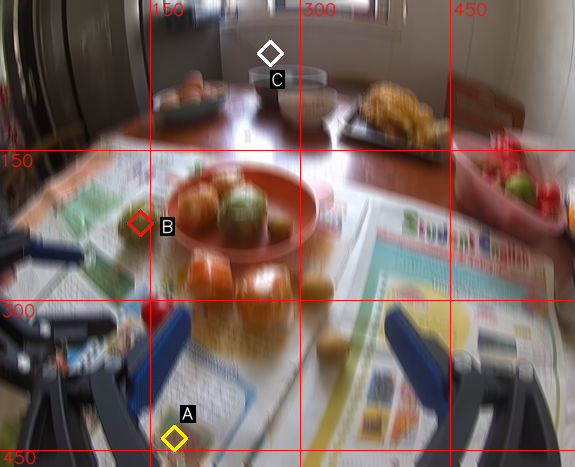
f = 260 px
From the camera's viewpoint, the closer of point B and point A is point A.
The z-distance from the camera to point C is 1080 mm.
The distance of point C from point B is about 1257 mm.
